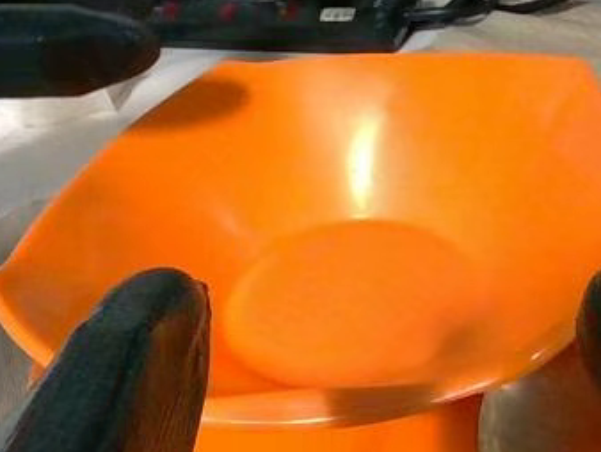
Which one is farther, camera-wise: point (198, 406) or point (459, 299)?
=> point (459, 299)
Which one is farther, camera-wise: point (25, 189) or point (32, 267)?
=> point (25, 189)
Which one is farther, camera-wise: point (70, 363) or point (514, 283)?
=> point (514, 283)
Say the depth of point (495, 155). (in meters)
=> 0.258 m
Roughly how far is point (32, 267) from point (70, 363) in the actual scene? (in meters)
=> 0.181 m
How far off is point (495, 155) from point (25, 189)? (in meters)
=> 0.270 m
